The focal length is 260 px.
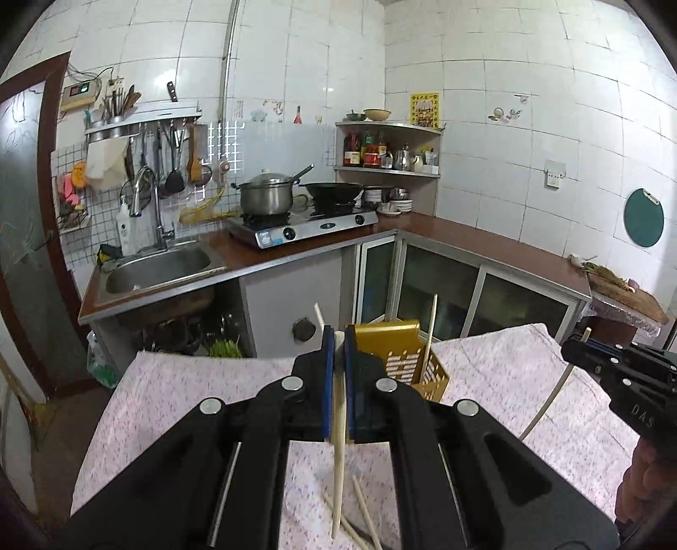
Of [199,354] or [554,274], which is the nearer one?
[554,274]

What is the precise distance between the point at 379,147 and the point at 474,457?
1.835m

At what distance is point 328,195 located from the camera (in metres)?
1.318

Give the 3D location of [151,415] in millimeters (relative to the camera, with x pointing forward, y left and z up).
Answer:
(305, 315, -246)

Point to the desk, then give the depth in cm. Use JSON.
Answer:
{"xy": [191, 381], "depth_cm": 40.1}

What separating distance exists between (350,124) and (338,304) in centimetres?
118.0

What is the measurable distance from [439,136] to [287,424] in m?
1.999

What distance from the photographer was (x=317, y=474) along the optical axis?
274mm

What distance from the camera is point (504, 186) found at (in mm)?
1390

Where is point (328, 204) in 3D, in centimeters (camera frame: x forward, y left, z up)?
(134.6, 5.3, 34.3)

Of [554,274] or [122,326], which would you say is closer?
[122,326]

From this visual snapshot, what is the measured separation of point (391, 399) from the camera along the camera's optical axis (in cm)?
7.1

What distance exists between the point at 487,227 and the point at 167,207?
1.912 metres

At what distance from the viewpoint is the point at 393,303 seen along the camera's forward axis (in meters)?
1.610

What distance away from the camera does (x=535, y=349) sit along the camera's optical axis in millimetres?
497

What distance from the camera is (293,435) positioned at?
0.214 feet

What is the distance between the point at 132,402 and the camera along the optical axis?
0.313 metres

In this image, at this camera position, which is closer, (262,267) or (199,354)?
(262,267)

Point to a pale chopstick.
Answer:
(339, 461)
